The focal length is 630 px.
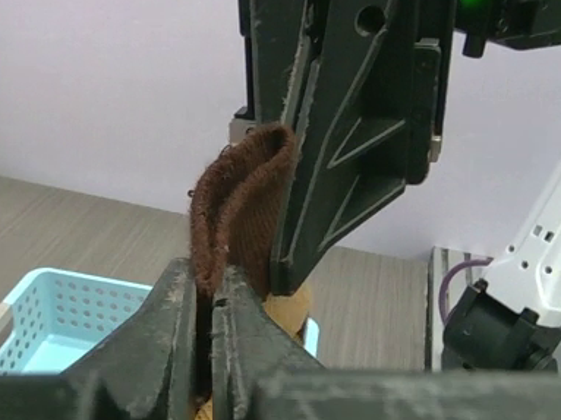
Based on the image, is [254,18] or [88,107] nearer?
[254,18]

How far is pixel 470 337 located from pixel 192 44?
508 mm

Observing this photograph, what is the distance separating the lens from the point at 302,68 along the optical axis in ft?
0.607

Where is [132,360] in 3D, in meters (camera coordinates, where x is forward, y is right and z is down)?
(0.084, -0.020, 0.020)

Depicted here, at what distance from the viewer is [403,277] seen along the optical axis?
32.99 inches

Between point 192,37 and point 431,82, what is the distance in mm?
662

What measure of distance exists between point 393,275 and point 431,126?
640 millimetres

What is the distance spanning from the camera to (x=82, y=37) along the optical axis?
33.69 inches

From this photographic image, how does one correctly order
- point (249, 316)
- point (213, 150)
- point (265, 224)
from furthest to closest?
point (213, 150) > point (265, 224) > point (249, 316)

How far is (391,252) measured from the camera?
90.5cm

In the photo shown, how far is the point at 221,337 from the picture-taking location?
0.096m

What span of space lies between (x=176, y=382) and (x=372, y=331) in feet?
2.220

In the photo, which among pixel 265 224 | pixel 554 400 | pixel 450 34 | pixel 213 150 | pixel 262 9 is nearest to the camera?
pixel 554 400

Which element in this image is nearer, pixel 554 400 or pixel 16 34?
pixel 554 400

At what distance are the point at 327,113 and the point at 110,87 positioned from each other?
763mm

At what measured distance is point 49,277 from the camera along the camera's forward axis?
62.8 cm

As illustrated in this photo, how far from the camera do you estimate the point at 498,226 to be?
86.7 cm

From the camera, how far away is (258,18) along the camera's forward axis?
0.191m

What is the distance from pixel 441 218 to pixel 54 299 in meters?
0.516

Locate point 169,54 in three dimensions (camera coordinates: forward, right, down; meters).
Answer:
(0.842, -0.152, -0.210)

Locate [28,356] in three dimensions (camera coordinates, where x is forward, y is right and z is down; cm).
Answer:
(62.0, -25.6, 14.9)

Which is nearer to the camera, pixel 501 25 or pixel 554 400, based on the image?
pixel 554 400

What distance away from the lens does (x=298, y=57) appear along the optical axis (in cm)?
18.5
